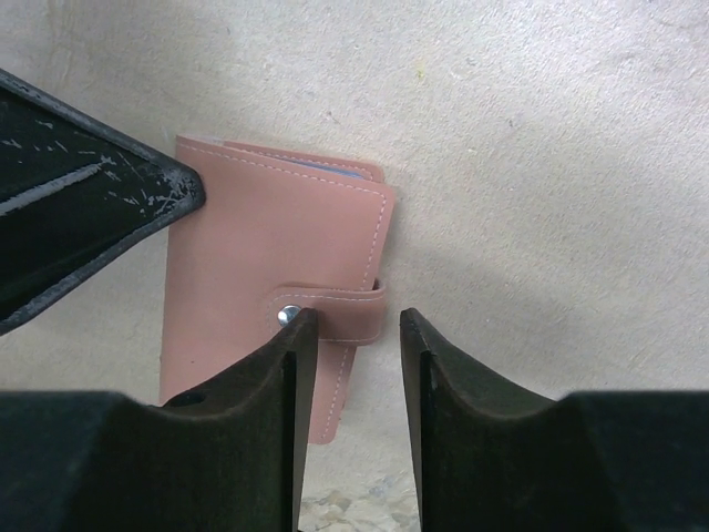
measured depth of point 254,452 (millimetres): 63
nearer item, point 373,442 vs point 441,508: point 441,508
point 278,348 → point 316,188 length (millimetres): 58
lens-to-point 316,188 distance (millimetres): 141
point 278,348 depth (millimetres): 105
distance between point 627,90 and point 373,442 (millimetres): 168
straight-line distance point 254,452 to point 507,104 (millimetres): 135
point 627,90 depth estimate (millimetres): 143
